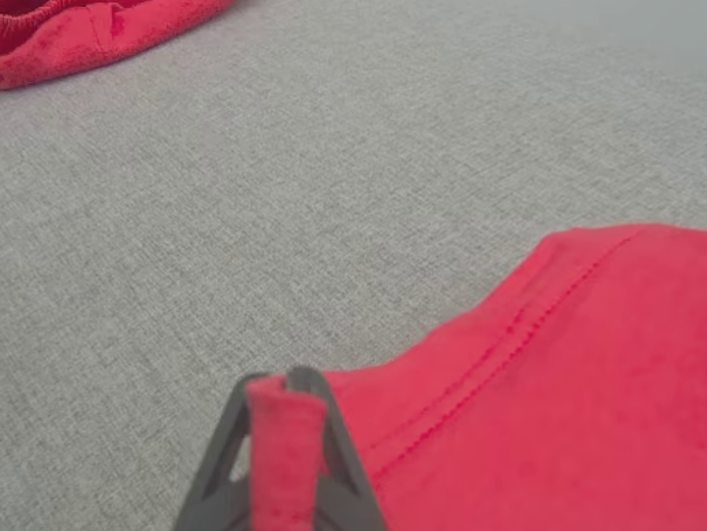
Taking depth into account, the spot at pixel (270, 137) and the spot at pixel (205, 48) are 9.8 cm apart.
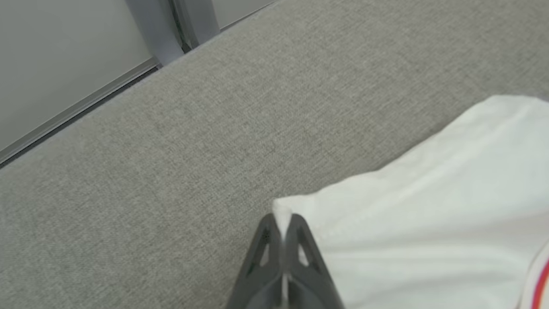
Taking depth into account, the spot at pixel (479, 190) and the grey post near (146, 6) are 46.4 cm apart.
